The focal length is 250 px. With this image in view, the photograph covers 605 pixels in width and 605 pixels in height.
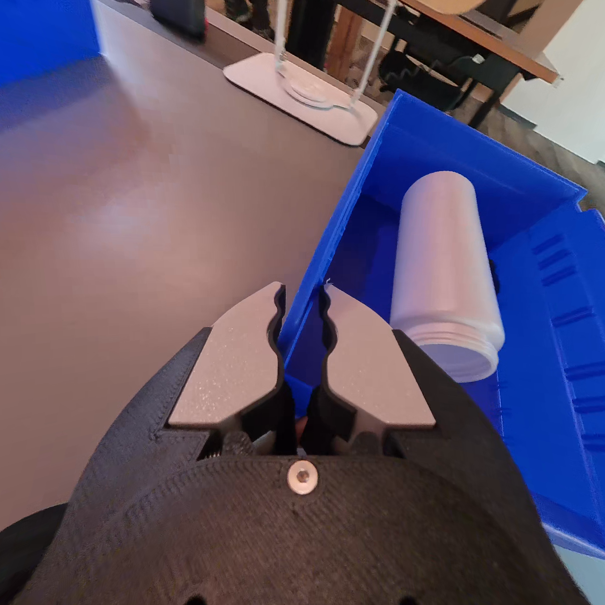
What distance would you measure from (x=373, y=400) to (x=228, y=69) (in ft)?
1.62

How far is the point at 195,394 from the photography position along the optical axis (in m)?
0.07

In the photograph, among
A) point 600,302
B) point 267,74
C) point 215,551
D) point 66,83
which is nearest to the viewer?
point 215,551

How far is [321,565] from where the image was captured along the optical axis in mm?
40

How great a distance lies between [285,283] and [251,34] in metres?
0.56

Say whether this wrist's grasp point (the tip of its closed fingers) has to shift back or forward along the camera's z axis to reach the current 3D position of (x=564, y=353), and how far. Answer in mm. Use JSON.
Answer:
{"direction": "forward", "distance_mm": 51}

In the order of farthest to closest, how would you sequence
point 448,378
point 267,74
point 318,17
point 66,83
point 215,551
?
point 318,17 → point 267,74 → point 66,83 → point 448,378 → point 215,551

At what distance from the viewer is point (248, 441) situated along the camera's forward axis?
2.33 inches

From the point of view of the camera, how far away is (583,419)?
0.17 meters

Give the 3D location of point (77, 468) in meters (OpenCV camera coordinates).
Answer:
(-0.114, 0.084, 0.128)

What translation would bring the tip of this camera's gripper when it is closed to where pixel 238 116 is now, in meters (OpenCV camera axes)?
(-0.082, -0.233, 0.184)

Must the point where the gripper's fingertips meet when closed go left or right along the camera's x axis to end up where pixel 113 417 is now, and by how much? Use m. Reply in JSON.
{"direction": "left", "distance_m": 0.104}

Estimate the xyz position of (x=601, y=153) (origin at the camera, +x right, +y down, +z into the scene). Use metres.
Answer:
(3.825, -1.907, 3.252)

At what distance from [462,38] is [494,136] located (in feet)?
7.61

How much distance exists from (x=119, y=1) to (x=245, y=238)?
19.19 inches

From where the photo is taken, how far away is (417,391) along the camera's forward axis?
0.07m

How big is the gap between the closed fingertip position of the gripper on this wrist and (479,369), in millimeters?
126

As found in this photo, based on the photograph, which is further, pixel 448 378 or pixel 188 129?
pixel 188 129

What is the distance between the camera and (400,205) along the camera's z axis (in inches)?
12.44

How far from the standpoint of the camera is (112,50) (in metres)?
0.32

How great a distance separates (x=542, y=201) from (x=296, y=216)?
258mm

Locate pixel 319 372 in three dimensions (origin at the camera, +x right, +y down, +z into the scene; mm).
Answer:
(12, 52, 188)

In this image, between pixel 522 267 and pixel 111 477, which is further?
pixel 522 267

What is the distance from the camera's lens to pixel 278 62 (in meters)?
0.41

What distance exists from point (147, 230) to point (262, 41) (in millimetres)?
509

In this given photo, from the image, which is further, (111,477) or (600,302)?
(600,302)

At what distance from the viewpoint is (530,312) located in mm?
235
